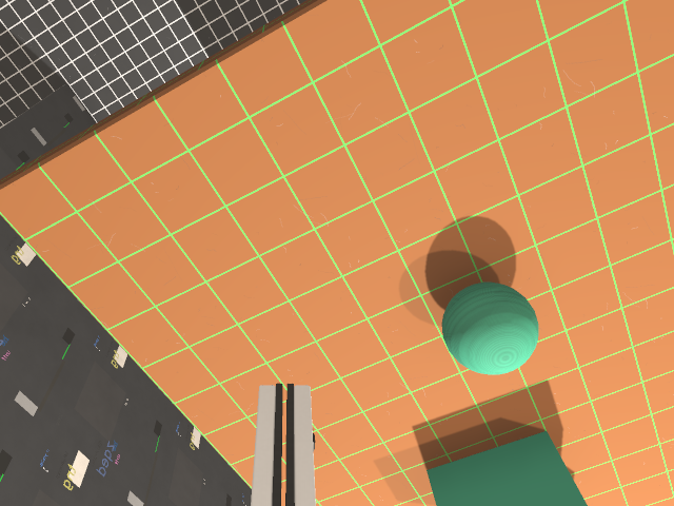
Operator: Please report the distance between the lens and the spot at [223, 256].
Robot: about 13.1 inches
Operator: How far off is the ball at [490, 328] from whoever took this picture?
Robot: about 12.5 inches
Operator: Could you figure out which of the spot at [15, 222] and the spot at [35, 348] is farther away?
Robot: the spot at [35, 348]
